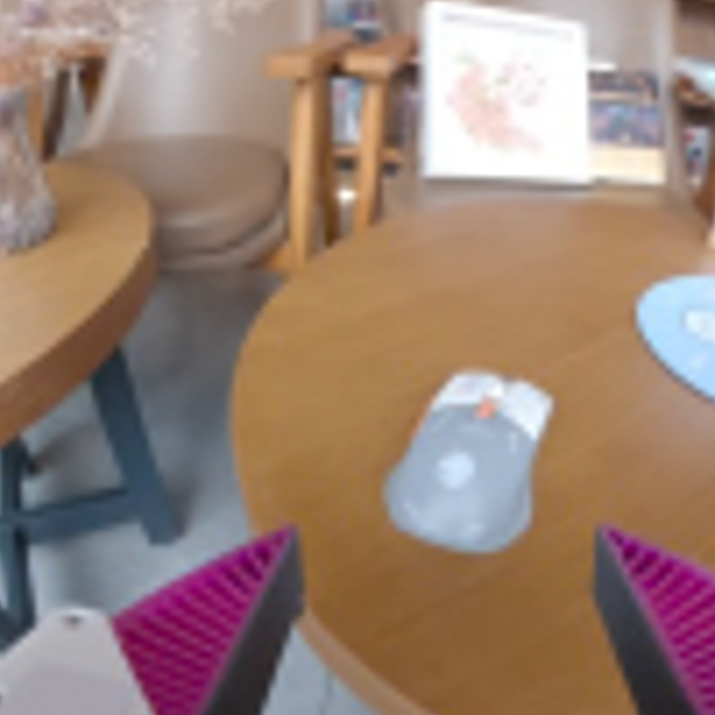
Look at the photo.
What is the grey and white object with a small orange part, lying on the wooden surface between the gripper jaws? It is a computer mouse.
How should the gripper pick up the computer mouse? Grip it gently by its sides.
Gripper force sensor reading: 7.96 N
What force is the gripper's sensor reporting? The gripper's force sensor reads 7.96 N.
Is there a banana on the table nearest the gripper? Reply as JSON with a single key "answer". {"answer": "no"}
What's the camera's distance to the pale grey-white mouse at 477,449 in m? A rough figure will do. Measured from the camera, the pale grey-white mouse at 477,449 is 0.28 m away.
